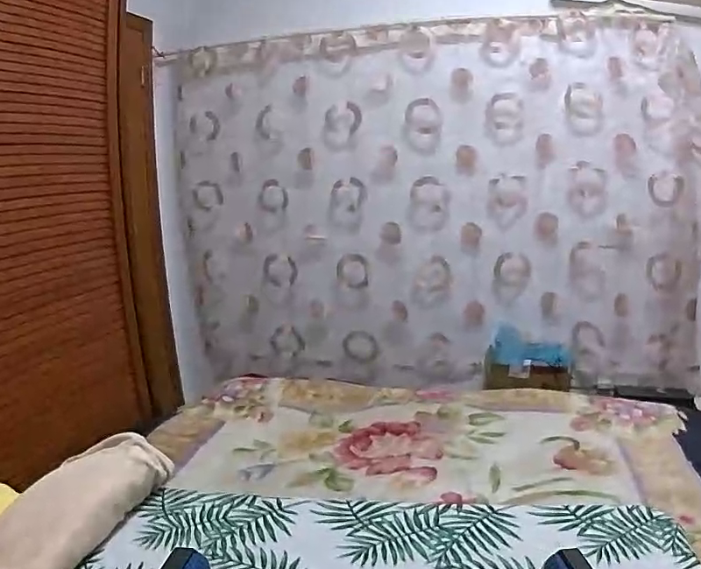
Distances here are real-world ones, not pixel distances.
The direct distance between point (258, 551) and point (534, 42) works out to 2058 mm.
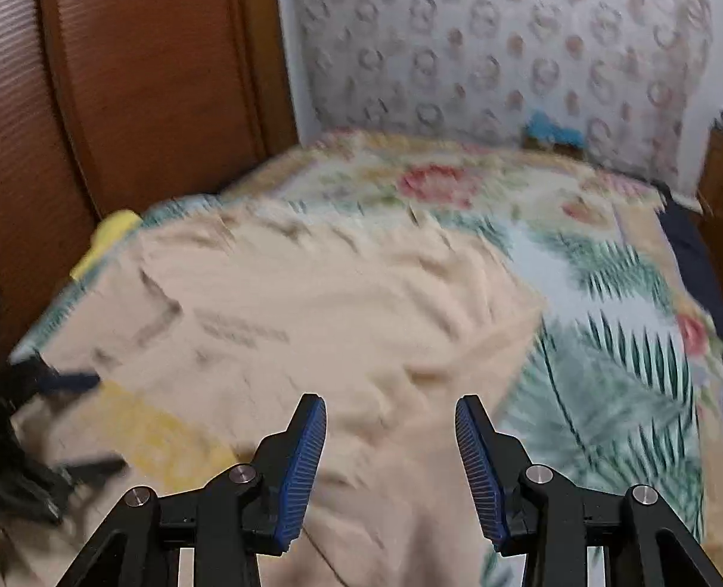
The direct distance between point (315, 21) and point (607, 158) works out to 1834 mm.
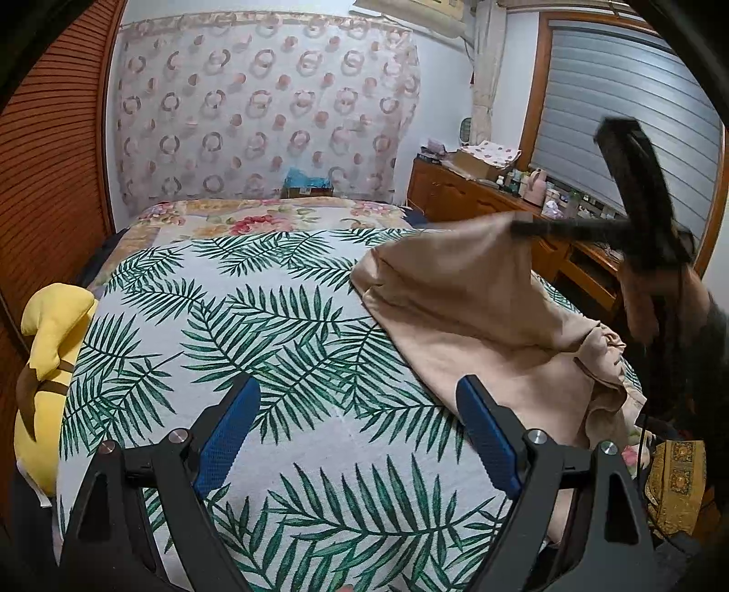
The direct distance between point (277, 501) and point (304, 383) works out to 95 mm.
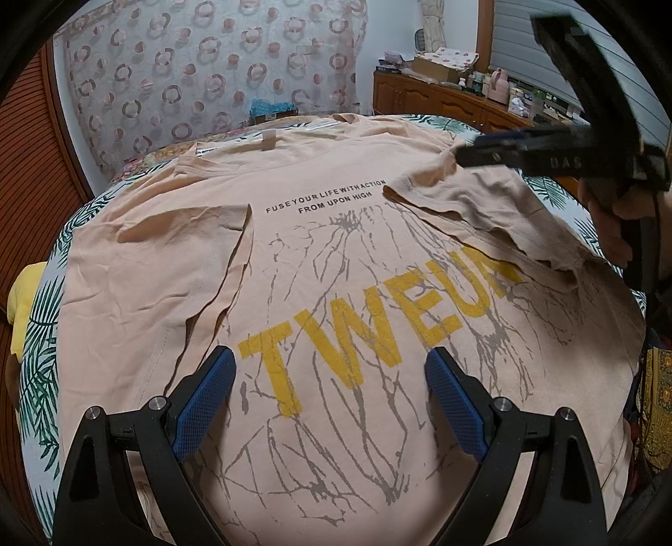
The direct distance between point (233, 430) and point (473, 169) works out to 320 mm.
